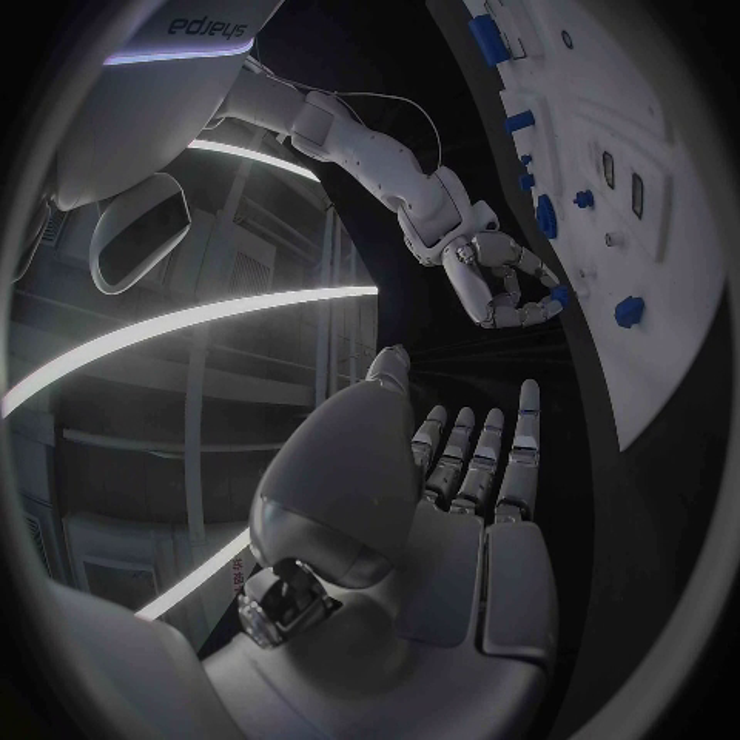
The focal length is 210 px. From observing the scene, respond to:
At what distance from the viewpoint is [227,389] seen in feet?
5.456

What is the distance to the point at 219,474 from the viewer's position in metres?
1.989

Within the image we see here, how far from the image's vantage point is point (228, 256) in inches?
76.60

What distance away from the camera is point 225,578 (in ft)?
4.605

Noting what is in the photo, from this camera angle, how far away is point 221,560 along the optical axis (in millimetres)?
1016

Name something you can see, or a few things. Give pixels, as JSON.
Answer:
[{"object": "board", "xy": [648, 278]}]

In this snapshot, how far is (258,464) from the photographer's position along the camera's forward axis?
2304mm

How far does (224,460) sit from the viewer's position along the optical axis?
2.052 metres

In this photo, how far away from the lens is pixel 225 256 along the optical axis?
191.8cm
